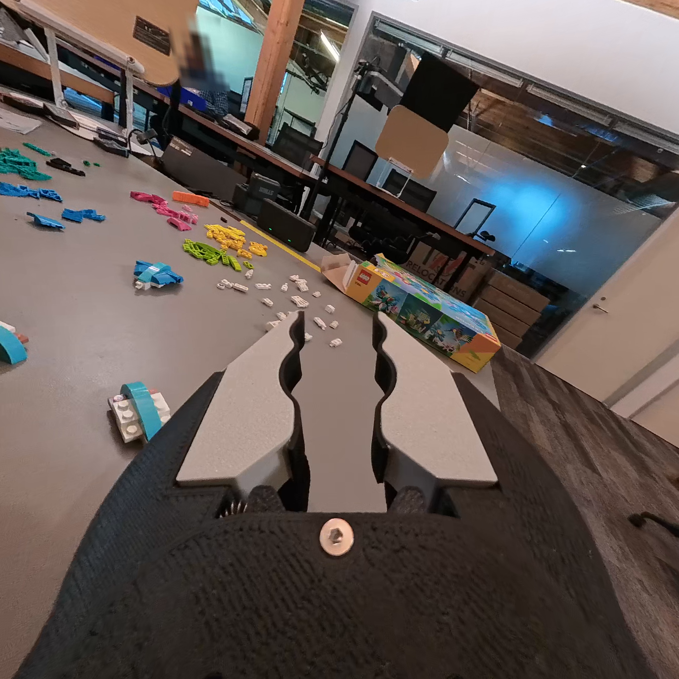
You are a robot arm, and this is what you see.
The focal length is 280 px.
**Estimate depth: the point at (369, 198).
[A] 1.80 m
[B] 1.01 m**
[A]

**For this image, determine the depth of the point at (372, 198).
[A] 2.55 m
[B] 1.26 m
[C] 1.79 m
[D] 0.88 m**
[C]

**Range to the point at (666, 442)?
[A] 3.21 m
[B] 0.88 m
[C] 1.68 m**
[A]

**Distance of the point at (625, 225) relative to the point at (63, 321)?
[A] 4.37 m
[B] 8.28 m
[C] 15.68 m**
[A]

**How far is the point at (666, 442) from the point at (558, 207)?
[A] 2.92 m
[B] 4.34 m
[C] 1.97 m
[D] 6.43 m**
[A]

**Report the depth difference of the point at (63, 321) with respect to the point at (12, 509).
[A] 0.03 m
[B] 0.05 m
[C] 0.09 m**
[C]

